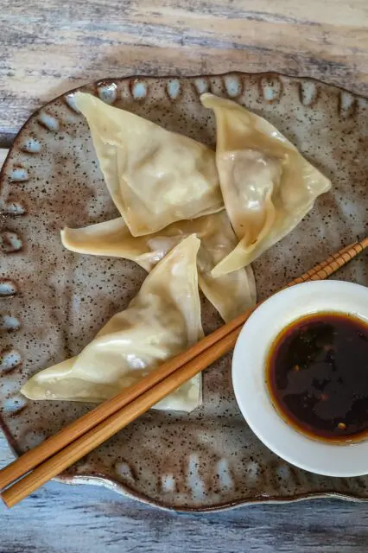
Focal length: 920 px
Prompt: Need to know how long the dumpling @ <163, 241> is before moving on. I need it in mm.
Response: 96 mm

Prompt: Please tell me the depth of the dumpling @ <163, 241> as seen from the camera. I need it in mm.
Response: 458 mm

